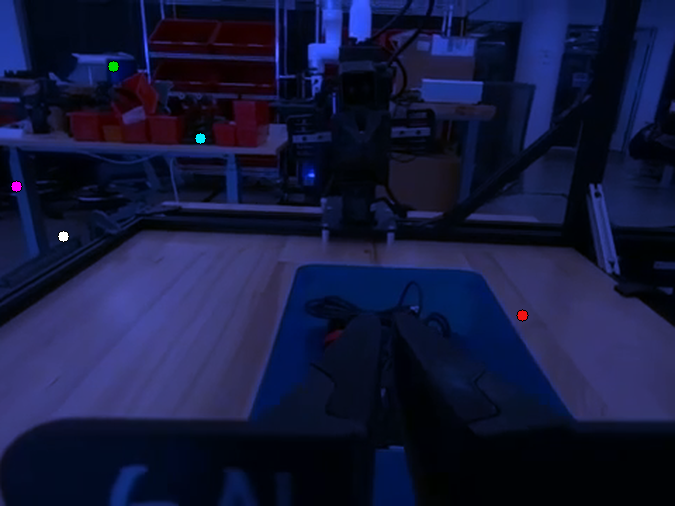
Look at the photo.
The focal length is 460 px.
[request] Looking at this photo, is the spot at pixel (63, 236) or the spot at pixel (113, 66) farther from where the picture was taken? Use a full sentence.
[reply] Between the spot at pixel (63, 236) and the spot at pixel (113, 66), the more distant from the lens is the spot at pixel (113, 66).
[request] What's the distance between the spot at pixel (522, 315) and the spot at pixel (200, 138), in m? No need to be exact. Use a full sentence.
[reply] In the real scene, the spot at pixel (522, 315) and the spot at pixel (200, 138) are separated by 2.0 m, point to point.
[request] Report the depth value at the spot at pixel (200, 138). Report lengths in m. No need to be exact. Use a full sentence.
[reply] In camera coordinates, the spot at pixel (200, 138) has a depth of 2.2 m.
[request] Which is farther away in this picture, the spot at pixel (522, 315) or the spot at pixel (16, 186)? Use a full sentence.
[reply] Comparing how far the spot at pixel (522, 315) and the spot at pixel (16, 186) are from the camera, the farther is the spot at pixel (16, 186).
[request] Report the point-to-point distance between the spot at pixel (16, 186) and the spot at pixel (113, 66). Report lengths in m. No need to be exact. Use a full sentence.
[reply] A straight line from the spot at pixel (16, 186) to the spot at pixel (113, 66) would be 1.5 m long.
